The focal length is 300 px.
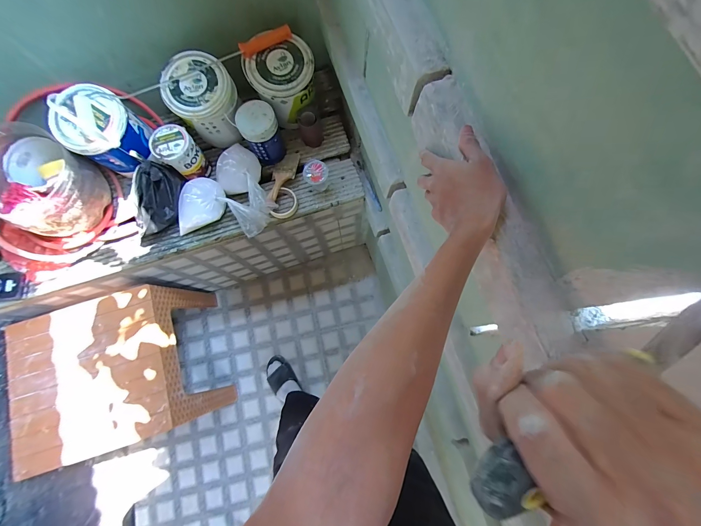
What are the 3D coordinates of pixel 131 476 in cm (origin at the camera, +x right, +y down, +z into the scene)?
(-85.2, 83.0, 115.8)

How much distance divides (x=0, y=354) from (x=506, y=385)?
52.38 inches

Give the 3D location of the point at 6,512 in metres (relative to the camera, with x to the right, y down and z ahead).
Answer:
(-0.905, 0.656, 0.782)

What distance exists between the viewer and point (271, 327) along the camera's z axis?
4.573 feet

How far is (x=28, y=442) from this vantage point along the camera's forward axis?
0.814 m

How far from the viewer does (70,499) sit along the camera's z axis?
94.5 centimetres

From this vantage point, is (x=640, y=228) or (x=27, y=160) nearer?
(x=640, y=228)

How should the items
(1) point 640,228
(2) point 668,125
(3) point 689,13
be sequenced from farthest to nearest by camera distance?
1. (1) point 640,228
2. (2) point 668,125
3. (3) point 689,13

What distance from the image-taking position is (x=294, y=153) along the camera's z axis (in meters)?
0.994

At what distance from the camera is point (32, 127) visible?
2.790 feet

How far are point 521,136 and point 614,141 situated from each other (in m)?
0.091

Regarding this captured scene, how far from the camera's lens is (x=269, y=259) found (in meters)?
1.256

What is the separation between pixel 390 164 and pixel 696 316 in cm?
56.8

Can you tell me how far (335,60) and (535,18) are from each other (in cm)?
63.9

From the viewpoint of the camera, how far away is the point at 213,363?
4.439ft

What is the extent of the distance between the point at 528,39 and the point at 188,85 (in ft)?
2.722

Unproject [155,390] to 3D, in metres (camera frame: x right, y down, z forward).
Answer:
(-0.575, 0.378, 0.878)

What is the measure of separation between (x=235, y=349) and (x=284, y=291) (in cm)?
33.8

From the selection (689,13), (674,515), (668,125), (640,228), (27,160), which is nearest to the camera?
(674,515)

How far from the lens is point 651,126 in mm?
196

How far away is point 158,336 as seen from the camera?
0.956 meters

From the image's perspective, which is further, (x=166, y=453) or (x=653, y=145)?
(x=166, y=453)

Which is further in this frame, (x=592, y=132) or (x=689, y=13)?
(x=592, y=132)
